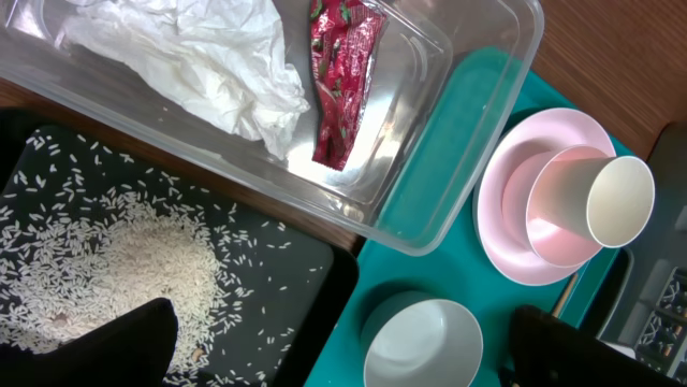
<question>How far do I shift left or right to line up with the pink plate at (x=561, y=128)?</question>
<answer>23 cm to the right, approximately.</answer>
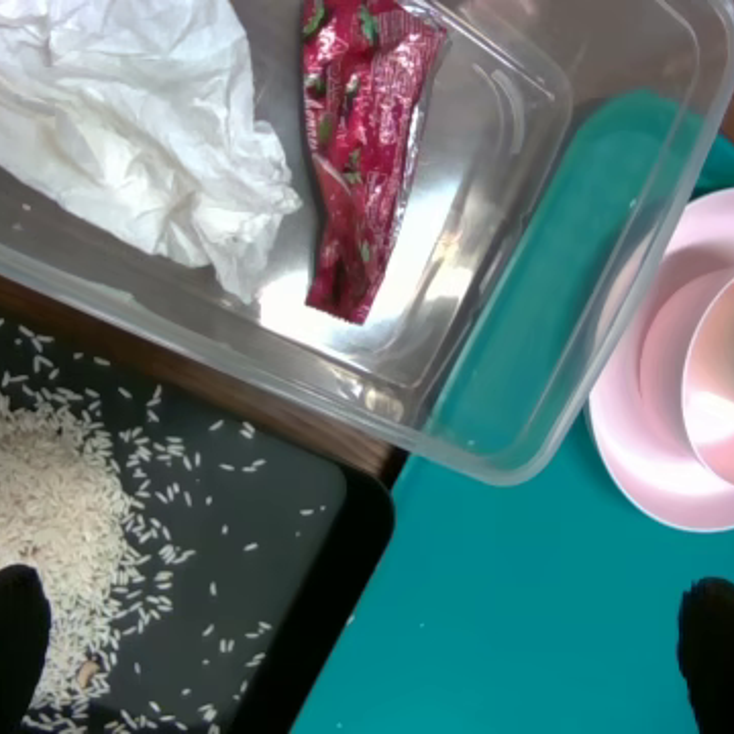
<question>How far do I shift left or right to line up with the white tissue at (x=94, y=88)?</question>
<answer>10 cm to the left, approximately.</answer>
